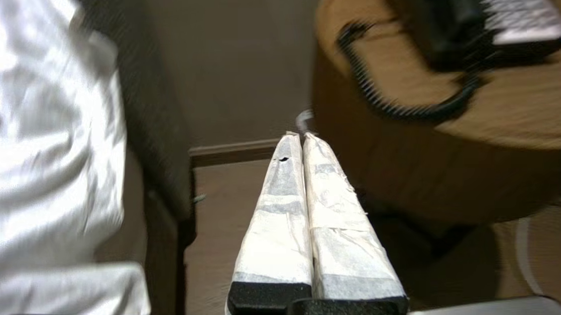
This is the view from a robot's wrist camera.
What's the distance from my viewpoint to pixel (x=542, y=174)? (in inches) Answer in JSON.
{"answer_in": 13.2}
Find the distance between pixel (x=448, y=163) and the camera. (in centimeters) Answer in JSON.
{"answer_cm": 35.0}
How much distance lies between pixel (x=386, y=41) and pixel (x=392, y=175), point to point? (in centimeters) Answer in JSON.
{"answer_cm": 17.0}
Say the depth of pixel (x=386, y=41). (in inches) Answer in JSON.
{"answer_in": 16.5}
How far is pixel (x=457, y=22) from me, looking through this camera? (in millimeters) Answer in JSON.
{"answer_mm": 350}
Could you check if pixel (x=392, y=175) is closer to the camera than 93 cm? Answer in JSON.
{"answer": true}
